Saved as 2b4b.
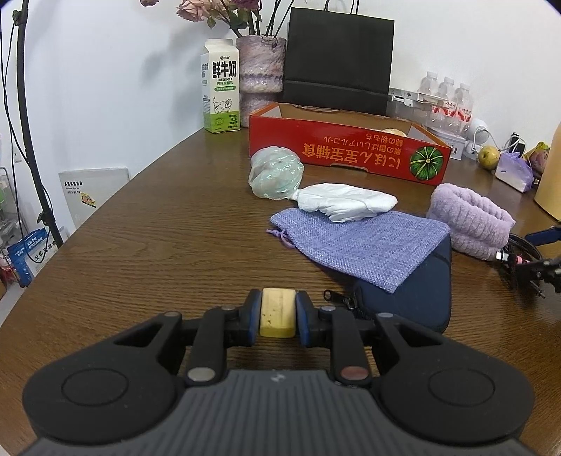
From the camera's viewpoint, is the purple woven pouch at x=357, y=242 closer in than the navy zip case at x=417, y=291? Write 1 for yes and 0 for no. 0
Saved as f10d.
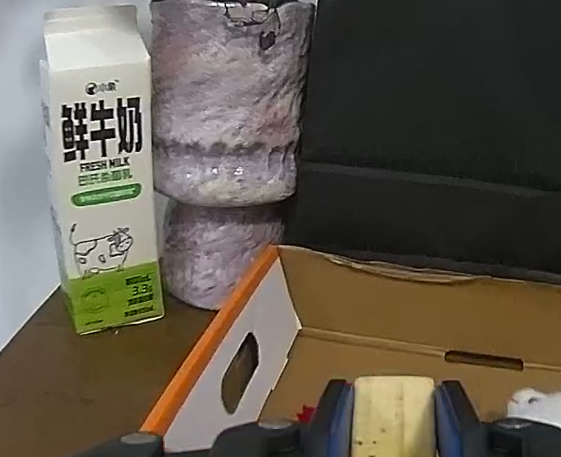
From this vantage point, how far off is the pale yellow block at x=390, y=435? Its depth is about 0.126 meters.
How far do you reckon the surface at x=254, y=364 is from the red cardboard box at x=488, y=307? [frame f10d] Straight line: 0.169 meters.
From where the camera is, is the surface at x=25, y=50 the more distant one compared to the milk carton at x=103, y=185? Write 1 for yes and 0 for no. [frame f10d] 1
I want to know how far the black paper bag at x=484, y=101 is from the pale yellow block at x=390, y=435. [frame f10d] Roughly 0.342 meters in a straight line.
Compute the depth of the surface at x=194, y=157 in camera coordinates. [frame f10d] That's 0.446 meters.
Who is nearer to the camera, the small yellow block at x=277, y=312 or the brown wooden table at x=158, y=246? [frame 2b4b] It looks like the small yellow block is nearer.
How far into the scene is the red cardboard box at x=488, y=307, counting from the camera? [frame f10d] Approximately 0.424 meters.
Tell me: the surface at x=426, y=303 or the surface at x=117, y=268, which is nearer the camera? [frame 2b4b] Closer: the surface at x=426, y=303
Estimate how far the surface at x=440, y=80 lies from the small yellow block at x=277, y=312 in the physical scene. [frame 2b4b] Estimated: 0.818 meters.
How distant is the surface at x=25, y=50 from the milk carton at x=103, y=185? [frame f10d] 0.241 meters or so.
